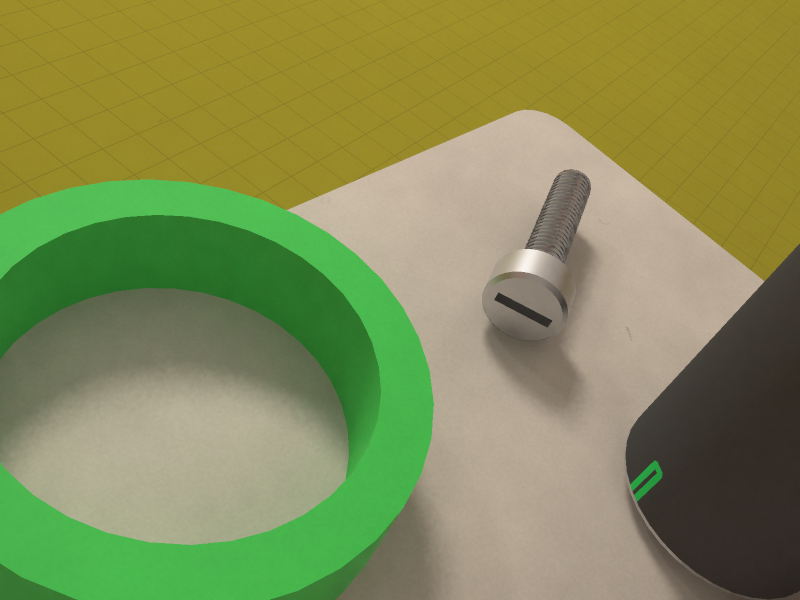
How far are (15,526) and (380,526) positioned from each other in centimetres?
5.9

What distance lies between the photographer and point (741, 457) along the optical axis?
0.169 m

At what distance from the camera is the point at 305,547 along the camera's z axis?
0.466ft

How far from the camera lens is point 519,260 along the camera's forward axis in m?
0.216

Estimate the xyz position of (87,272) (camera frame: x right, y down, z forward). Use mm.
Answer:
(-68, -6, 184)

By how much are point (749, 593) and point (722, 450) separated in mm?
39

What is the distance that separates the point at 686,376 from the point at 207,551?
4.39 inches

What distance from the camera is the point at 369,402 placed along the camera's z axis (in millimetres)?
176

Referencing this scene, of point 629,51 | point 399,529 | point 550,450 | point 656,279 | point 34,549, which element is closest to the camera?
point 34,549

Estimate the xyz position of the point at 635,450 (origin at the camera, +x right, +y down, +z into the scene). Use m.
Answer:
(0.056, 0.036, 0.200)

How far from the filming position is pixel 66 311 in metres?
0.187

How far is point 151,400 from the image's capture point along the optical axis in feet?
0.588

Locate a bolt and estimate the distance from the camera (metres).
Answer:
(537, 278), 0.210 metres

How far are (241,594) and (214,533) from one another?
1.28 inches

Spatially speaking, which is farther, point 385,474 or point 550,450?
point 550,450

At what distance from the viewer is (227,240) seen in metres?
0.190

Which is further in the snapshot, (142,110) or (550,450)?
(142,110)

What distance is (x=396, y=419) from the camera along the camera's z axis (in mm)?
166
